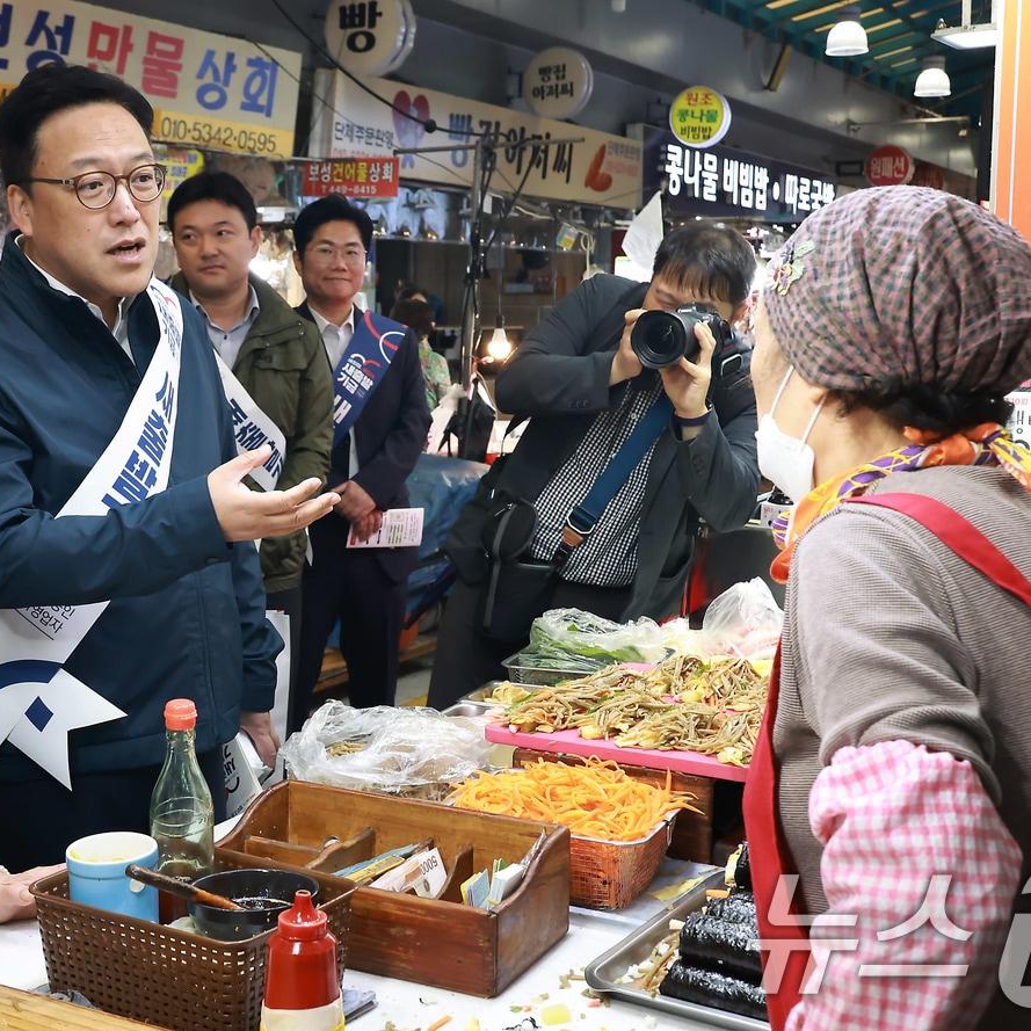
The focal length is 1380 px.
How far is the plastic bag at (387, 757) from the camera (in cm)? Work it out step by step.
Edges: (288, 738), (490, 765)
True span ~ 31.1 cm
Apparent span = sqrt((490 - 288)**2 + (765 - 738)**2) = 204 px
Depth = focal length * true span / apparent span = 1380 * 31.1 / 204 = 210.4 cm
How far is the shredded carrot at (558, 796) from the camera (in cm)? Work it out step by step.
Edges: (449, 796), (696, 810)
True span ~ 35.0 cm
Apparent span = sqrt((696 - 449)**2 + (810 - 796)**2) = 247 px
Depth = focal length * true span / apparent span = 1380 * 35.0 / 247 = 195.5 cm
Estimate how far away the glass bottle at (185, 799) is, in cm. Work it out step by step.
Edges: (195, 703), (173, 878)
True span ~ 21.4 cm
Apparent span = sqrt((195 - 173)**2 + (878 - 703)**2) = 176 px
Depth = focal length * true span / apparent span = 1380 * 21.4 / 176 = 167.8 cm
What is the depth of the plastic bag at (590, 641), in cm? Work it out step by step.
Edges: (529, 635), (668, 650)
True span ~ 26.9 cm
Apparent span = sqrt((668 - 529)**2 + (650 - 635)**2) = 140 px
Depth = focal length * true span / apparent span = 1380 * 26.9 / 140 = 265.2 cm
